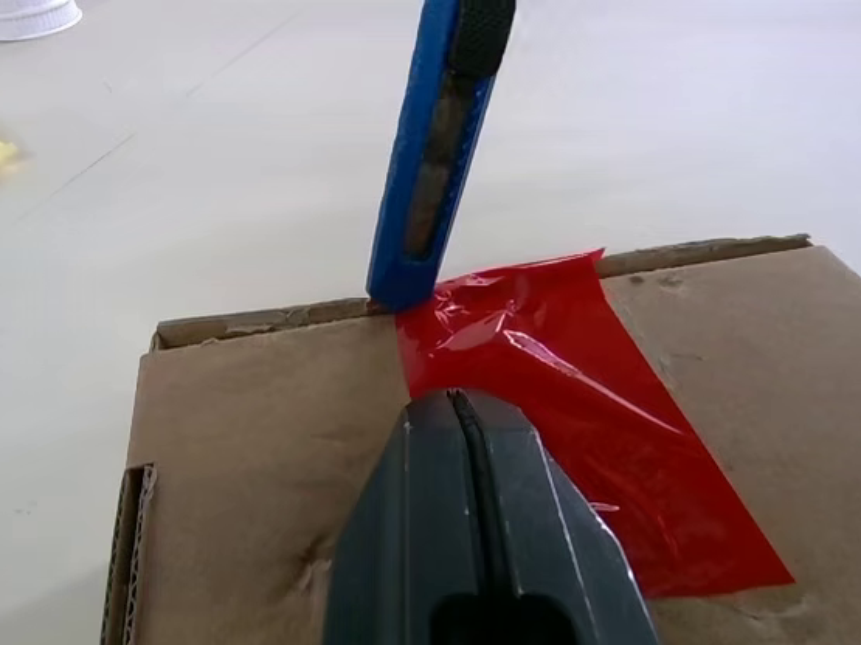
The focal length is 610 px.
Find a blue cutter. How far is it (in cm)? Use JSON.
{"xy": [463, 34], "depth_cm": 9.1}
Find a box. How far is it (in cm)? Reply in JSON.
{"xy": [266, 411], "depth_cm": 10.7}
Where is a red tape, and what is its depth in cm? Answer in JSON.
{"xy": [528, 334], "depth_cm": 11.9}
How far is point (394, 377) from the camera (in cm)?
11.3
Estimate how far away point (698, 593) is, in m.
0.084
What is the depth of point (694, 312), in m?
0.125
